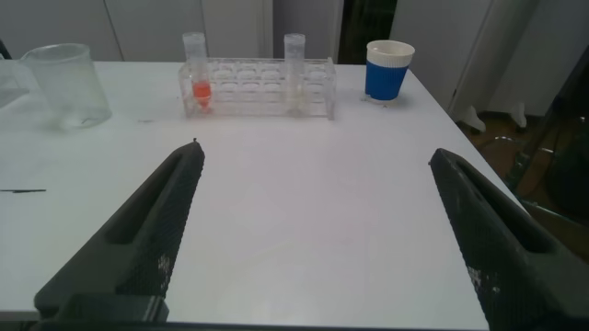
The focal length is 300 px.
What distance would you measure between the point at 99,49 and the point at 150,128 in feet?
3.865

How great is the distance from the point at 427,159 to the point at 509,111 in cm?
189.3

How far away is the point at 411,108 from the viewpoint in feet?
1.697

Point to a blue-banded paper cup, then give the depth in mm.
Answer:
(388, 70), 483 mm

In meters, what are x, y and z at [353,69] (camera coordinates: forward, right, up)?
(0.655, 0.136, 0.218)

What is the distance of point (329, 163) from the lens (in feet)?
1.302

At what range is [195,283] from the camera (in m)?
0.264

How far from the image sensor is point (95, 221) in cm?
31.6

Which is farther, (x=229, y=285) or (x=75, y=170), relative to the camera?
(x=75, y=170)

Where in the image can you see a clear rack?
(258,90)

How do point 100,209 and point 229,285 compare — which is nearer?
point 229,285

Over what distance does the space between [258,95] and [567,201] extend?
1.526 m

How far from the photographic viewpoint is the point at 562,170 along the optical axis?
1314 mm

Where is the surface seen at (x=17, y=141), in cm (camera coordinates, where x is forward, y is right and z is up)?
(42.7, -39.7, 4.0)

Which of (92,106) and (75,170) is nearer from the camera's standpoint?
(75,170)

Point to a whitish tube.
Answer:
[294, 74]

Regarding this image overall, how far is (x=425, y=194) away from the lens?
1.160ft

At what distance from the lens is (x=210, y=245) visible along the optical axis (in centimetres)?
29.6

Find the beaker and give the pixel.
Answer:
(63, 86)

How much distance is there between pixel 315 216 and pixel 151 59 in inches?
54.20

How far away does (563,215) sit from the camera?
3.950 feet

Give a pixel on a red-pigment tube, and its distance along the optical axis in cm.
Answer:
(196,78), 46.6 cm
